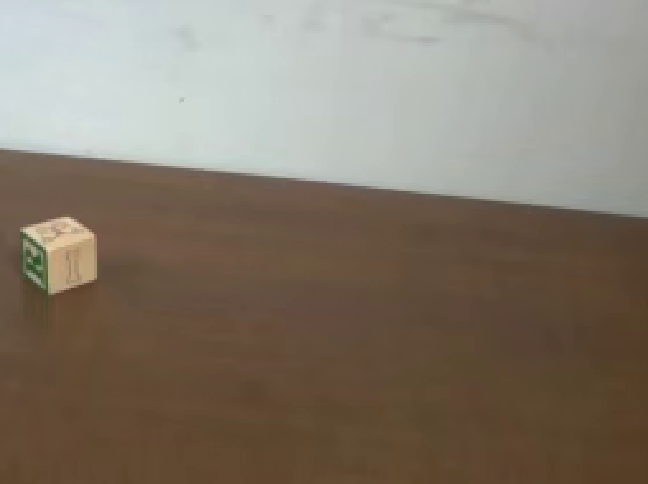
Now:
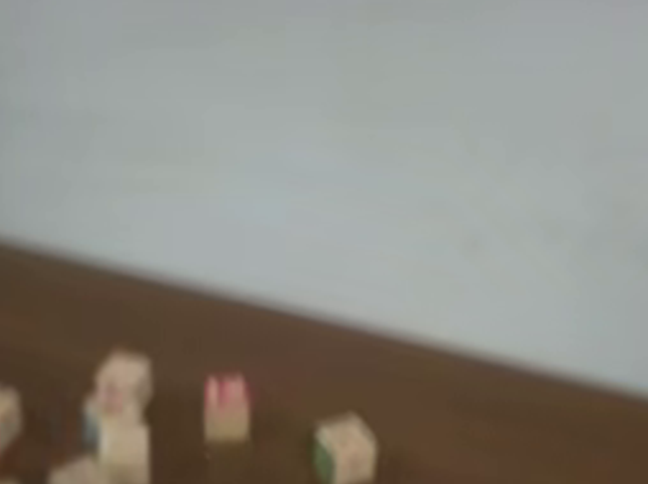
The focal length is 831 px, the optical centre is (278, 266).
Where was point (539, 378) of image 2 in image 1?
[278, 186]
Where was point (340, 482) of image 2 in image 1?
[57, 281]
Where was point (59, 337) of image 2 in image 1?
out of view
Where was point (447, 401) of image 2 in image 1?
[181, 210]
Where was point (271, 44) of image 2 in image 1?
out of view
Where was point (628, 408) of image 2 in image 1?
[371, 203]
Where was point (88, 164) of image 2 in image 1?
out of view
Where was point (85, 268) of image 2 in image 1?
out of view
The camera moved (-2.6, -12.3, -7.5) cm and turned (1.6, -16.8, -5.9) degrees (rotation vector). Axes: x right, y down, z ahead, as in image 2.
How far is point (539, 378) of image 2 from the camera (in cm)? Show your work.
Same point in image 1: (278, 186)
Lens distortion: small
Without the rotation = (278, 186) rotated by (-1.6, 16.8, 5.9) degrees = (536, 220)
Parallax in y = 220 − 378 = -158 px
Pixels from centre = 220 − 266 = -46 px
Depth = (focal length × move down − pixels from centre × move ahead) / parallax = (831 × (-12.3) − (-46) × (-7.5)) / (-158) = (-10221.3 − 345) / (-158) = -10566.3 / (-158) = 66.9 cm
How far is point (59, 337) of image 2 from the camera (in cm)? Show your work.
Same point in image 1: out of view, so can't triangulate
Estimated depth ≈ 68.5 cm
